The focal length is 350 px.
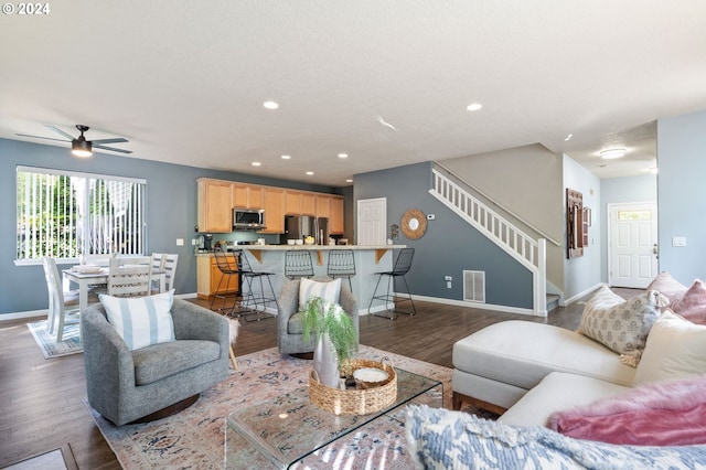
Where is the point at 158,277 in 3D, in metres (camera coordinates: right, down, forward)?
(-2.54, 0.55, 4.57)

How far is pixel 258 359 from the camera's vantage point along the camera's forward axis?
11.4 feet

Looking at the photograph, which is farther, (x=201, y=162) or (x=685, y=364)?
(x=201, y=162)

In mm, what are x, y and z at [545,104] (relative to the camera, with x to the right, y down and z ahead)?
(2155, -1463, 3924)

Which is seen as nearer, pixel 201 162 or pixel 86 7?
pixel 86 7

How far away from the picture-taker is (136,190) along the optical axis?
6.57 metres

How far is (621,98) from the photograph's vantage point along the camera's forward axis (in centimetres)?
378

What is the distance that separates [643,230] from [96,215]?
1140cm

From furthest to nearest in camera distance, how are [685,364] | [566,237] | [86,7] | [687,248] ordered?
[566,237], [687,248], [86,7], [685,364]

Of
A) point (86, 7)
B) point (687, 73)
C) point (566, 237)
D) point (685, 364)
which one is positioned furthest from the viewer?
point (566, 237)

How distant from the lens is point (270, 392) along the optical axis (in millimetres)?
2729

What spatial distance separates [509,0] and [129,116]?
4.19 metres

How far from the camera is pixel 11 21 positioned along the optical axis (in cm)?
237

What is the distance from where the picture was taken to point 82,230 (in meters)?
6.01

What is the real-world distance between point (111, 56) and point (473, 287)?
19.2 feet

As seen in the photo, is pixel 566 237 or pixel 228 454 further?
pixel 566 237

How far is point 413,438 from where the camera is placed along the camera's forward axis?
585 millimetres

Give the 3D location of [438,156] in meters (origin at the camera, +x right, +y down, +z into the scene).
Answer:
(1.59, -1.47, 6.54)

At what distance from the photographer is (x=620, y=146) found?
5.70 metres

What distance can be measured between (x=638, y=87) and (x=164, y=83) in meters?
4.63

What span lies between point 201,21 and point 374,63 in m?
1.36

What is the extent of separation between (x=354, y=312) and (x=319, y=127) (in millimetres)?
2603

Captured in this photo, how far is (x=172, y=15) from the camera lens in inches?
91.5
